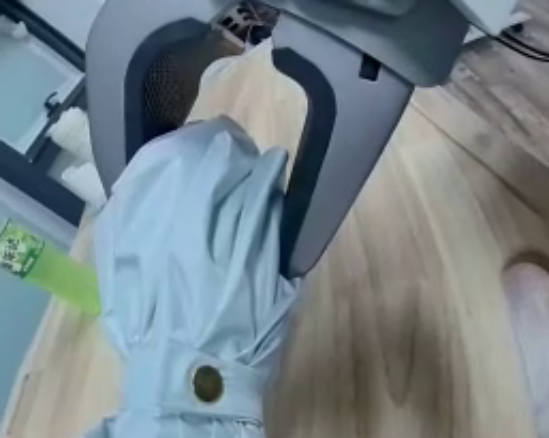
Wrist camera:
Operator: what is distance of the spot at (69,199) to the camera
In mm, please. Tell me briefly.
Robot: Around 1007 mm.
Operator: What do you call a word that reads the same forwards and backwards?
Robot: A word that reads the same in both directions is called a palindrome.
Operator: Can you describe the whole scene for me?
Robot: A grey gripper with dark inner pads reaches down from the top of the view around a bunched piece of light blue fabric with a round button. Beneath it is a wood-grain surface, with a bottle of green liquid off to the left. Part of a window-like frame shows in the upper left, and some dark cables are at the upper right.
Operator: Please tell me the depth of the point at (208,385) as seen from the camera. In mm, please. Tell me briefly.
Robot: Approximately 90 mm.
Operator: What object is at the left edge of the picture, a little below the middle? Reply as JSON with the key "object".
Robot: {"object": "bottle of green liquid"}
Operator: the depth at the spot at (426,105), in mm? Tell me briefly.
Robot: Depth: 317 mm.
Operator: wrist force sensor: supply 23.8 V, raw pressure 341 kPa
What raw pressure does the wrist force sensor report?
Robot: 341 kPa
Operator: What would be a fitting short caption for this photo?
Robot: Gripper holding pale blue fabric
